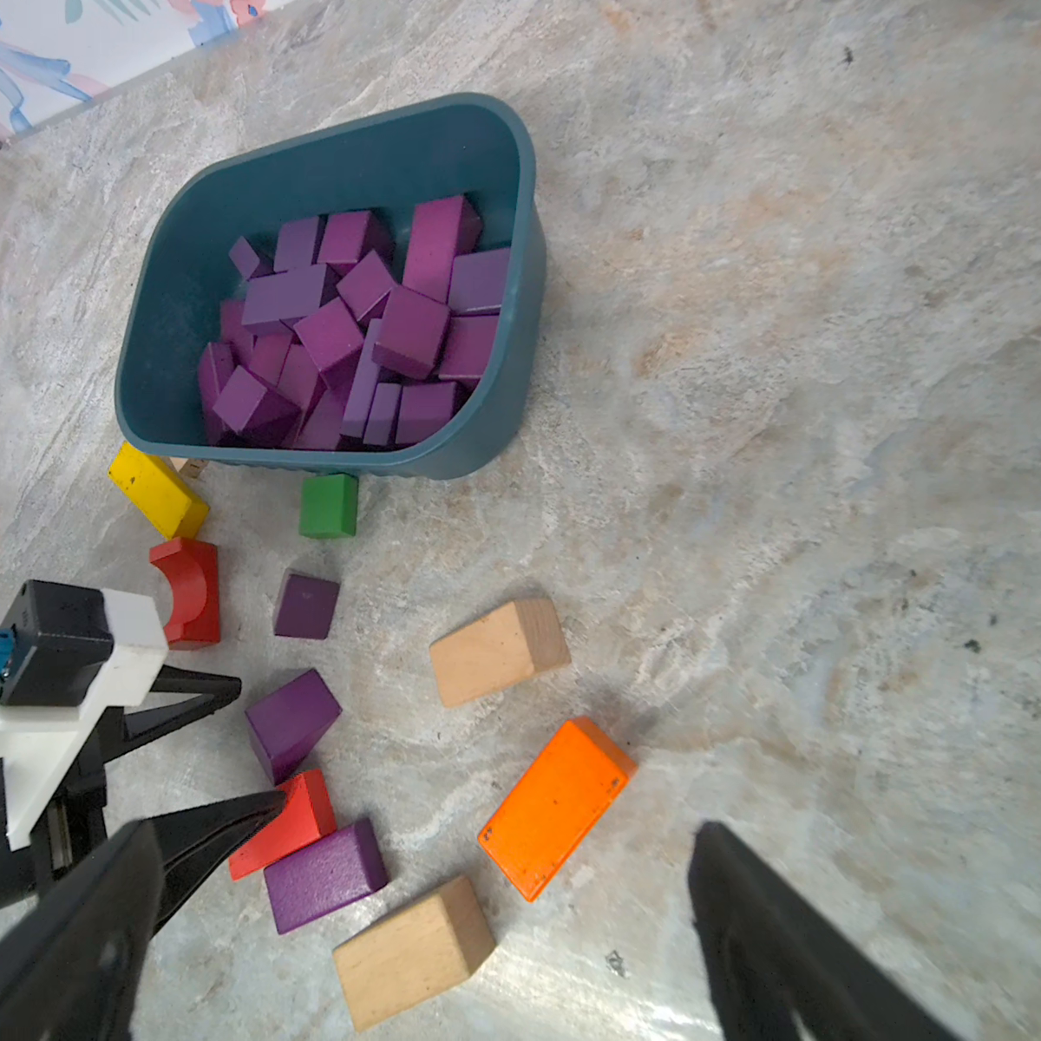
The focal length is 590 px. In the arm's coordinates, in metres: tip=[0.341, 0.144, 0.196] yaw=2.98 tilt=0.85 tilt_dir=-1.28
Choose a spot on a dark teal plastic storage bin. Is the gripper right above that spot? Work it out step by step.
Dark teal plastic storage bin: at (327, 173)
Spot straight below the gripper: (615, 765)
Offset right in the image ≈ -0.121 m
Offset up in the image ≈ 0.273 m
Image right, in the arm's axes = (cos(yaw), sin(yaw)) = (cos(2.98), sin(2.98)) = (-0.987, 0.161)
Image up, in the arm's axes = (-sin(yaw), cos(yaw)) = (-0.161, -0.987)
Move = offset right * image right + offset up * image up = -0.121 * (-0.987, 0.161) + 0.273 * (-0.161, -0.987) = (0.075, -0.289) m
New position = tip + move = (0.341, 0.144) + (0.075, -0.289) = (0.416, -0.145) m
Distance to move = sqrt(0.075^2 + (-0.289)^2) = 0.299 m
Lined up (within 0.02 m)? 0.299 >= 0.02, so no
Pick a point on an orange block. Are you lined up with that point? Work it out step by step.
Orange block: at (558, 807)
Spot straight below the gripper: (615, 765)
Offset right in the image ≈ -0.024 m
Offset up in the image ≈ -0.015 m
Image right, in the arm's axes = (cos(yaw), sin(yaw)) = (cos(2.98), sin(2.98)) = (-0.987, 0.161)
Image up, in the arm's axes = (-sin(yaw), cos(yaw)) = (-0.161, -0.987)
Move = offset right * image right + offset up * image up = -0.024 * (-0.987, 0.161) + (-0.015) * (-0.161, -0.987) = (0.026, 0.011) m
New position = tip + move = (0.341, 0.144) + (0.026, 0.011) = (0.367, 0.155) m
Distance to move = sqrt(0.026^2 + 0.011^2) = 0.028 m
Lined up (within 0.02 m)? 0.028 >= 0.02, so no
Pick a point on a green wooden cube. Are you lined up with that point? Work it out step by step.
Green wooden cube: at (330, 507)
Spot straight below the gripper: (615, 765)
Offset right in the image ≈ -0.150 m
Offset up in the image ≈ 0.119 m
Image right, in the arm's axes = (cos(yaw), sin(yaw)) = (cos(2.98), sin(2.98)) = (-0.987, 0.161)
Image up, in the arm's axes = (-sin(yaw), cos(yaw)) = (-0.161, -0.987)
Move = offset right * image right + offset up * image up = -0.150 * (-0.987, 0.161) + 0.119 * (-0.161, -0.987) = (0.129, -0.142) m
New position = tip + move = (0.341, 0.144) + (0.129, -0.142) = (0.470, 0.002) m
Distance to move = sqrt(0.129^2 + (-0.142)^2) = 0.192 m
Lined up (within 0.02 m)? 0.192 >= 0.02, so no
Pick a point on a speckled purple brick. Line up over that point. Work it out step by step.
Speckled purple brick: at (324, 874)
Spot straight below the gripper: (615, 765)
Offset right in the image ≈ -0.146 m
Offset up in the image ≈ -0.055 m
Image right, in the arm's axes = (cos(yaw), sin(yaw)) = (cos(2.98), sin(2.98)) = (-0.987, 0.161)
Image up, in the arm's axes = (-sin(yaw), cos(yaw)) = (-0.161, -0.987)
Move = offset right * image right + offset up * image up = -0.146 * (-0.987, 0.161) + (-0.055) * (-0.161, -0.987) = (0.153, 0.031) m
New position = tip + move = (0.341, 0.144) + (0.153, 0.031) = (0.494, 0.175) m
Distance to move = sqrt(0.153^2 + 0.031^2) = 0.156 m
Lined up to begin with (within 0.02 m)? 0.156 >= 0.02, so no
